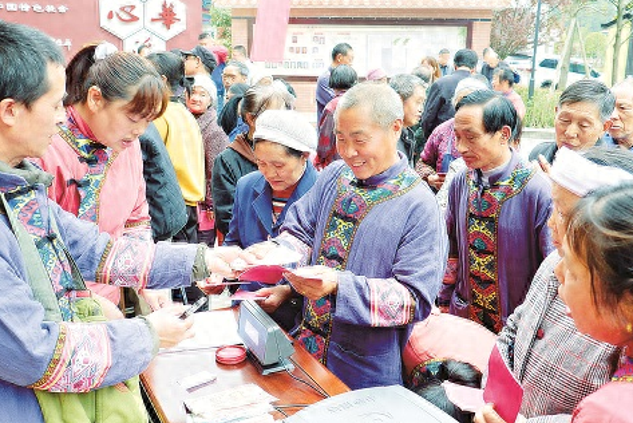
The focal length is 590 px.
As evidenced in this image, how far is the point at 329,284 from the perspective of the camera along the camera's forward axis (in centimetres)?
201

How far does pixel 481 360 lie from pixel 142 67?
169 centimetres

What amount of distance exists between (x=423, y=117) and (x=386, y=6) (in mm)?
7043

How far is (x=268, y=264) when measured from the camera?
203cm

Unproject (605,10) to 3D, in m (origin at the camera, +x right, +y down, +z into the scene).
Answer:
(6.73, -4.69, 13.72)

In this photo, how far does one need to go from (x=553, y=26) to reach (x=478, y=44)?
5.79 m

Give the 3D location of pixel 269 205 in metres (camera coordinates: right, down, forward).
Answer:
(-0.23, -0.03, 2.87)

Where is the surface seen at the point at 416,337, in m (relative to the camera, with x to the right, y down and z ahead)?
(0.38, 0.48, 2.26)

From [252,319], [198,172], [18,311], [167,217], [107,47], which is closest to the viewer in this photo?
[18,311]

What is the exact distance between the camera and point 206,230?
4.57 m

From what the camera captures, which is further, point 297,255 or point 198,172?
point 198,172

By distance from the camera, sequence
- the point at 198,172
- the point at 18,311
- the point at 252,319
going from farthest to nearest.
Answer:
the point at 198,172 → the point at 252,319 → the point at 18,311

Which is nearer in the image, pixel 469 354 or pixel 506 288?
pixel 469 354

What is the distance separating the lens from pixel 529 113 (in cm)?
1242

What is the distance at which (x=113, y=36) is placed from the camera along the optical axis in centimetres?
903

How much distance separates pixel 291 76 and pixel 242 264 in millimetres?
11289

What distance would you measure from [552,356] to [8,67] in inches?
60.7

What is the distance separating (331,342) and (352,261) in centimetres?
31

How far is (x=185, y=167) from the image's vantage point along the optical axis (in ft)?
12.6

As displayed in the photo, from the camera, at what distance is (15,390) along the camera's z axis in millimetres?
1406

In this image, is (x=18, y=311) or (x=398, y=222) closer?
(x=18, y=311)

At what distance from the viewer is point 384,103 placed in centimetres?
220

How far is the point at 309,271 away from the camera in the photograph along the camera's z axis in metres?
2.01
